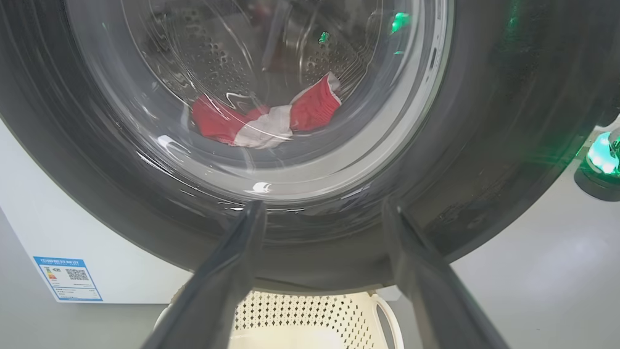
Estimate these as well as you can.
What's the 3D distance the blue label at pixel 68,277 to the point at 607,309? 112.1 cm
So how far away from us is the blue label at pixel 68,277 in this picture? 45.3 cm
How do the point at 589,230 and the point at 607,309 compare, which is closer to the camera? The point at 607,309
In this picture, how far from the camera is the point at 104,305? 52.3 cm
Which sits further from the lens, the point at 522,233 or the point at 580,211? The point at 580,211
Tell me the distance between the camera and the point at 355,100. 35.7 cm
